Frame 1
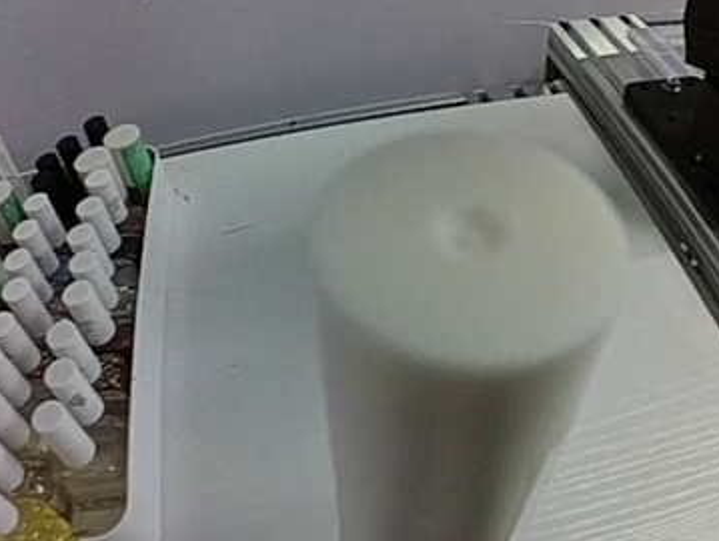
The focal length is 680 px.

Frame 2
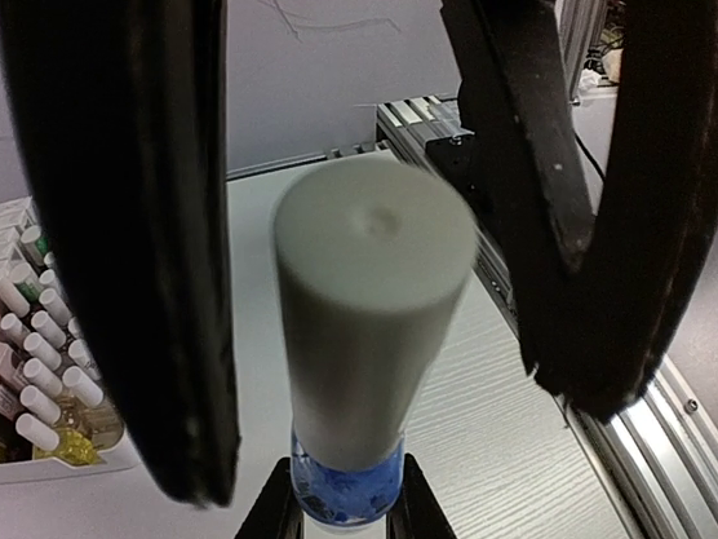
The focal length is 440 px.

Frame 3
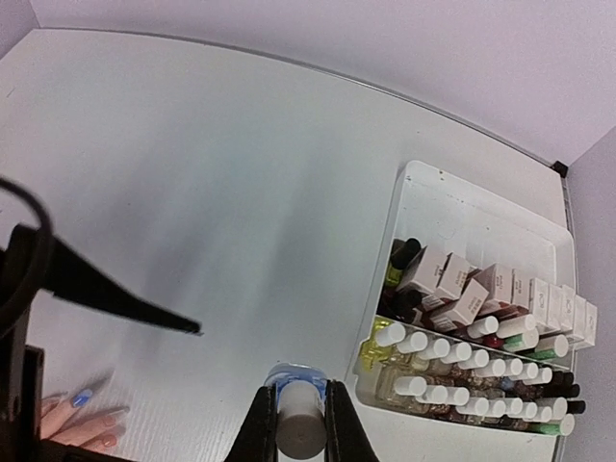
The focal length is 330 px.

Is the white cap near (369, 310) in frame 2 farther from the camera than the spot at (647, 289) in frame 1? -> No.
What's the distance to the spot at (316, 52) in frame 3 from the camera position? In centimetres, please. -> 46.1 centimeters.
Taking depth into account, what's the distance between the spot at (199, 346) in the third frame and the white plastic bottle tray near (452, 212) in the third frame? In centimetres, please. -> 32.0 centimeters.
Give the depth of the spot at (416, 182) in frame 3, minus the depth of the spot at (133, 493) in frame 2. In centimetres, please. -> 13.2 centimeters.
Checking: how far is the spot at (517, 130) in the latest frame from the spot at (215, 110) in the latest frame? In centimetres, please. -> 47.3 centimeters.
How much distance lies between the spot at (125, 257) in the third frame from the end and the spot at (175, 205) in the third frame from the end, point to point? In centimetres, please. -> 9.2 centimeters.
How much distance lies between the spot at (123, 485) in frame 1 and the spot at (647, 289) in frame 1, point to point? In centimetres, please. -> 28.5 centimeters.
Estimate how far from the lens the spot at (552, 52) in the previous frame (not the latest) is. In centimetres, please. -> 6.0 centimeters.
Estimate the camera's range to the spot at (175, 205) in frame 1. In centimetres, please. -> 43.9 centimeters.
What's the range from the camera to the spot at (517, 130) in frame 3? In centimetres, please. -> 45.1 centimeters.
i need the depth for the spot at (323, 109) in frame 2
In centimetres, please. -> 50.0 centimeters.
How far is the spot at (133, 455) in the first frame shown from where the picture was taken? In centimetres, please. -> 27.6 centimeters.
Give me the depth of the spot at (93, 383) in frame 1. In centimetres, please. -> 29.7 centimeters.
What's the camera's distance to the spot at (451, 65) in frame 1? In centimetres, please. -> 51.4 centimeters.
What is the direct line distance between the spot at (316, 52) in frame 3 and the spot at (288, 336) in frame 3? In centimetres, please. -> 41.0 centimeters.
